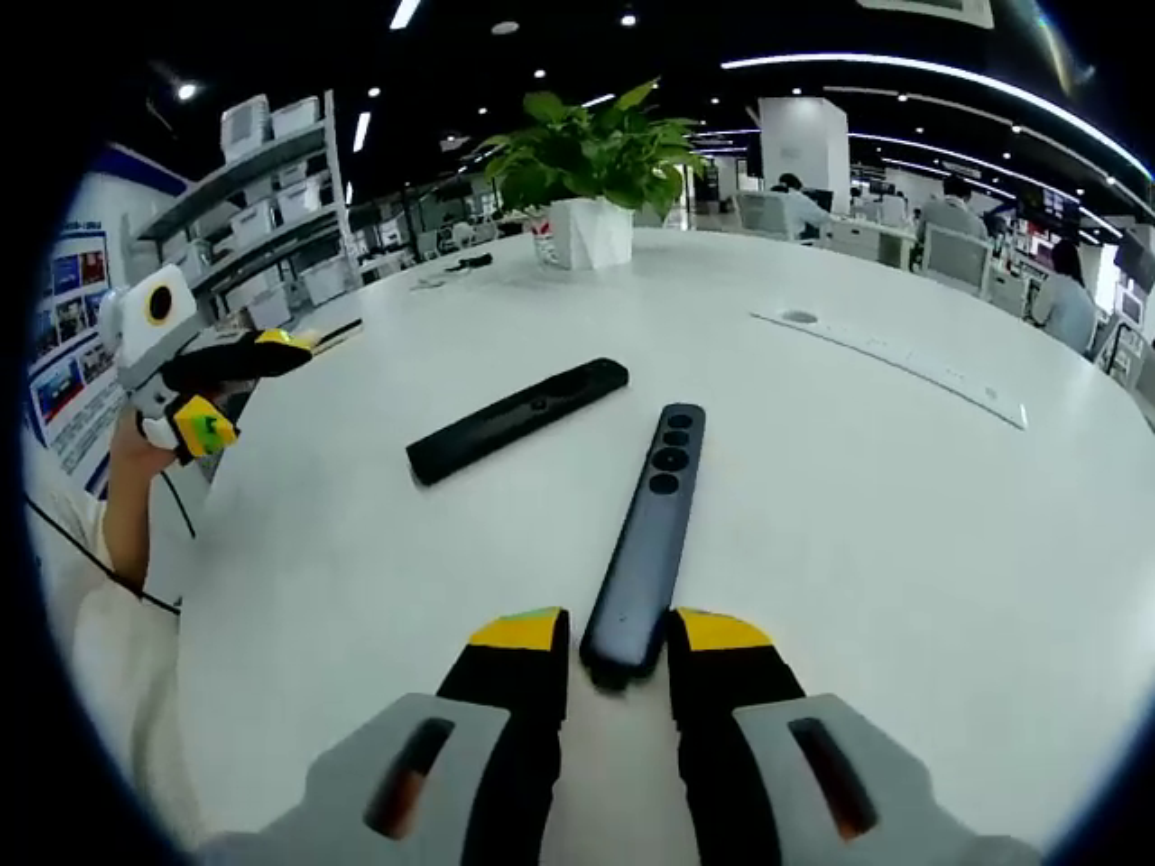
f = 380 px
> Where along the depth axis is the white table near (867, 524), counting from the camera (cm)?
around 14 centimeters
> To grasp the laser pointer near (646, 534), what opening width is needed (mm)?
around 24 millimeters
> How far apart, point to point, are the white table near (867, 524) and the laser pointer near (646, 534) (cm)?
around 10 centimeters
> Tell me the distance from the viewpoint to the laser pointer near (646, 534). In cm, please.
around 14 centimeters
